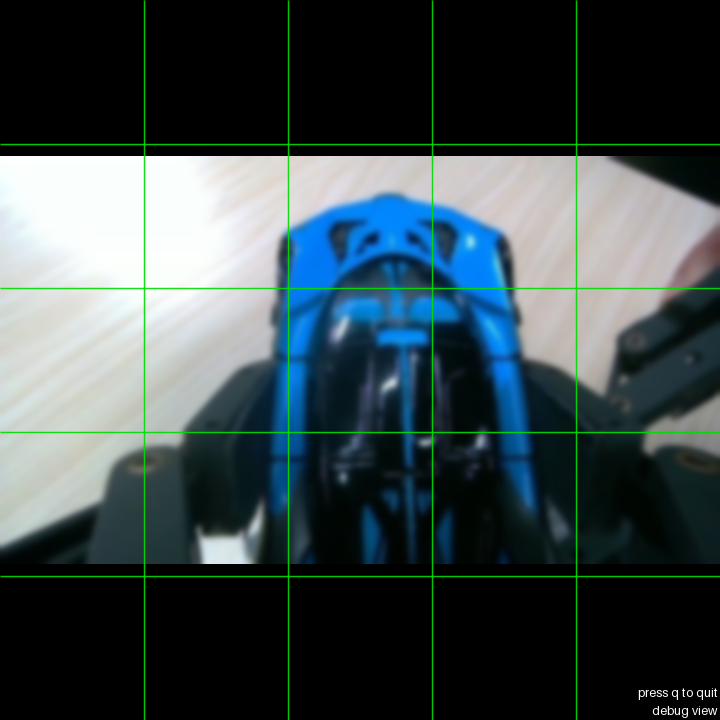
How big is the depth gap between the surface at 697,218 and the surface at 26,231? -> 3.2 inches
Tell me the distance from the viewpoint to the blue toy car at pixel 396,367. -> 3.3 inches
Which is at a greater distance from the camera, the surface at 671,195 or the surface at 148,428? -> The surface at 671,195
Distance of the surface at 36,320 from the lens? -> 8.4 inches
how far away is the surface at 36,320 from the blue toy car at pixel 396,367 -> 9.4 inches
